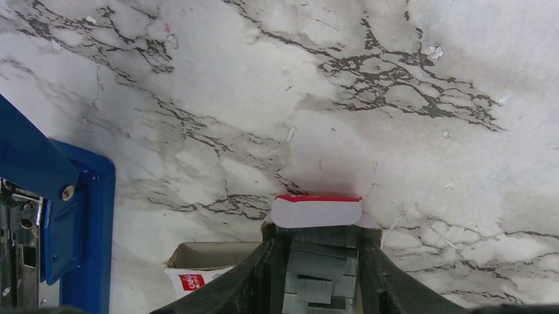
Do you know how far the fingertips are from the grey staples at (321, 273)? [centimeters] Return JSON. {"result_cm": 1.4}
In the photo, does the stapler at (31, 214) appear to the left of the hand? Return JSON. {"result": true}
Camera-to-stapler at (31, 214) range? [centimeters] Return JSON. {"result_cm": 12.7}
